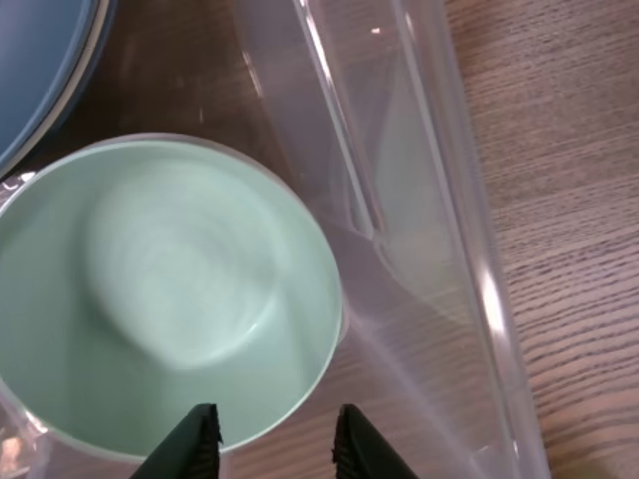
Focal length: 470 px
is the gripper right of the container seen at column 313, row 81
no
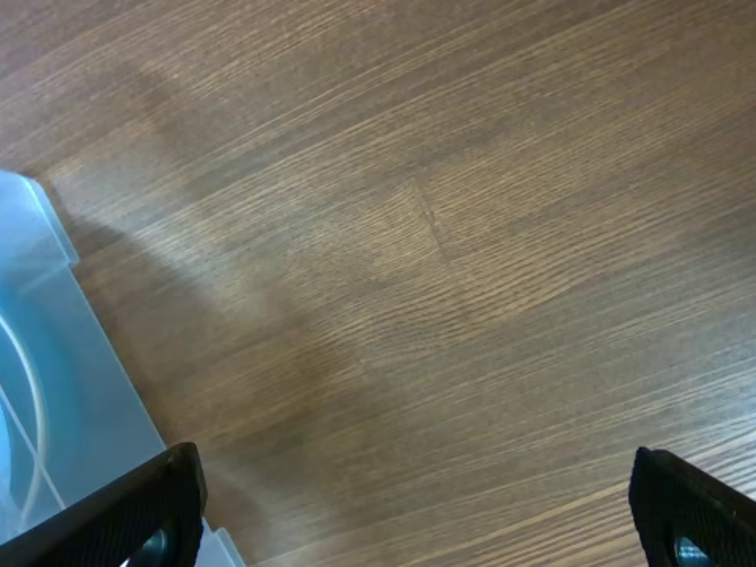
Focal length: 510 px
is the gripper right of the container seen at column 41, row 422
yes
